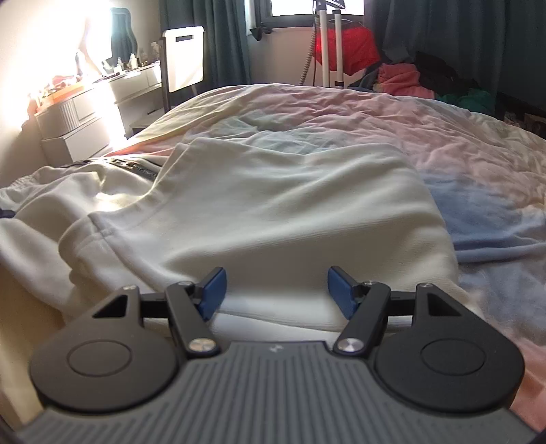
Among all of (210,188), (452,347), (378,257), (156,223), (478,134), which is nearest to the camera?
(452,347)

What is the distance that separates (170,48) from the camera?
101.0 centimetres

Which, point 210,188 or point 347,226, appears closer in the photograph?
point 347,226

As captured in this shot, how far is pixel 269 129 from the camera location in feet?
1.535

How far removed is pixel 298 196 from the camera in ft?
0.753

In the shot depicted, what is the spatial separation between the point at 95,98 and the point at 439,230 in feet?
4.528

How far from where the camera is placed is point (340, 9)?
3.180 feet

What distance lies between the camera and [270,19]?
4.700 ft

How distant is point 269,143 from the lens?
404mm

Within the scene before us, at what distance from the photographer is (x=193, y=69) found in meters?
1.256

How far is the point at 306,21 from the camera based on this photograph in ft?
4.420

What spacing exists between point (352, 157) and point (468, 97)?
3.741 feet

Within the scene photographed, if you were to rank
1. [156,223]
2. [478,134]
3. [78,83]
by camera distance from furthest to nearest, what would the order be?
[78,83] > [478,134] > [156,223]

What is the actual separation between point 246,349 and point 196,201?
0.662 ft

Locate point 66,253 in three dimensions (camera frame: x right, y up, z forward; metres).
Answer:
(-0.146, -0.028, 0.129)

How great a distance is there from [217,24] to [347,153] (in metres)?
1.765

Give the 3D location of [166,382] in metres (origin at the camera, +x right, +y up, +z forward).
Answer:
(-0.024, -0.036, 0.042)

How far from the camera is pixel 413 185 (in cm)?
21.7

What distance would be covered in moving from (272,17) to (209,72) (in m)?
0.623

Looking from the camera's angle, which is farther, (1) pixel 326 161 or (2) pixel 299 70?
(2) pixel 299 70

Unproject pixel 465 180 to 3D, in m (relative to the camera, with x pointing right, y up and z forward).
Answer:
(0.281, 0.048, 0.302)

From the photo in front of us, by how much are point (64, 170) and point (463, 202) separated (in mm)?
606

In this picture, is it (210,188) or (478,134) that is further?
(478,134)
